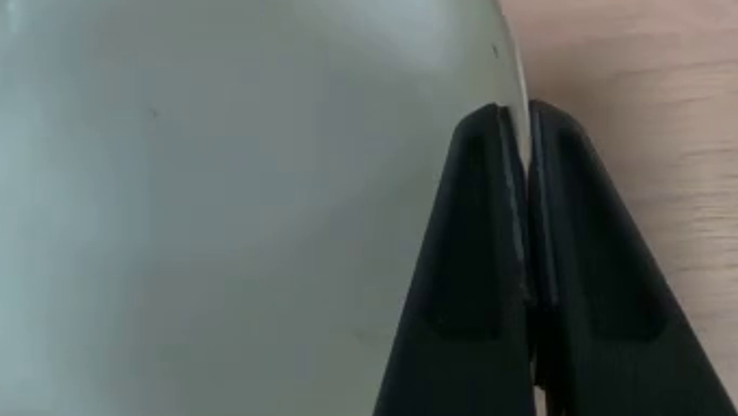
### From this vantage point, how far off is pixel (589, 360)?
7.5 cm

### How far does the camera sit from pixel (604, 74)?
16.1 cm

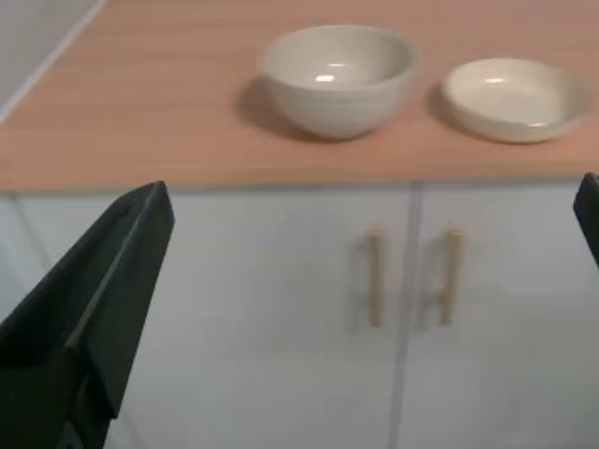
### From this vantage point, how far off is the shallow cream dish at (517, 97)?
56.1 cm

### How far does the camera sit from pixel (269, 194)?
51.5 cm

